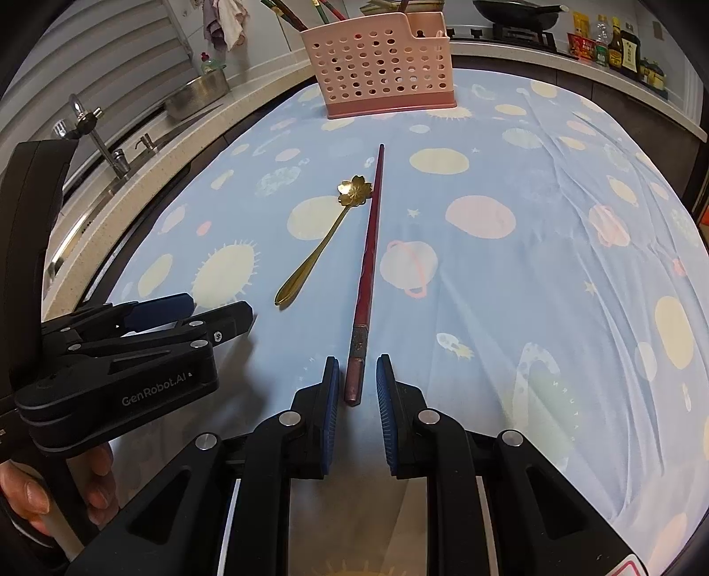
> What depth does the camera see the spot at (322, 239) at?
roughly 188mm
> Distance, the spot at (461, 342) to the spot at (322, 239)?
roughly 115mm
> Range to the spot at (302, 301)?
roughly 161mm
